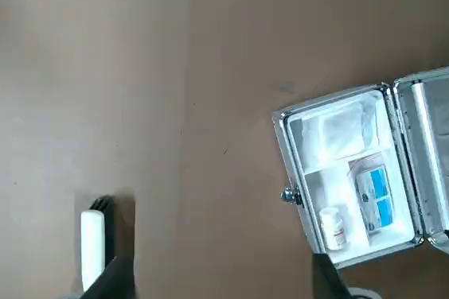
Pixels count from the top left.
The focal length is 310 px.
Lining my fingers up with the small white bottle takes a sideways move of 14.3 cm to the right.
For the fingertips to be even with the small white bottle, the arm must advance 29.9 cm.
